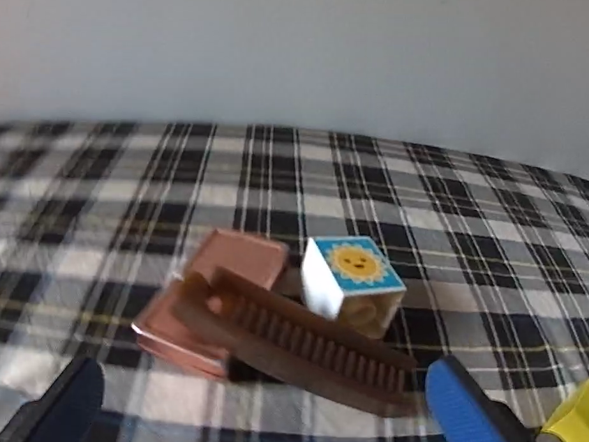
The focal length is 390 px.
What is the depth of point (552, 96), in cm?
28.5
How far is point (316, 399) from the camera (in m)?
0.15
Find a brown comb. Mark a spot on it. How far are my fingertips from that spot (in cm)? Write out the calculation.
Where the fingertips would meet: pixel (262, 351), depth: about 13.1 cm
Brown comb: pixel (291, 343), depth: about 13.6 cm
Forward = object depth - fingertip depth = 13.6 - 13.1 = 0.5 cm
Right of the fingertips: about 1.0 cm
Down from the fingertips: about -0.1 cm
Distance = sqrt(forward^2 + right^2 + down^2) = sqrt(0.5^2 + 1.0^2 + (-0.1)^2) = 1.1 cm
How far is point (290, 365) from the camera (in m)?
0.13
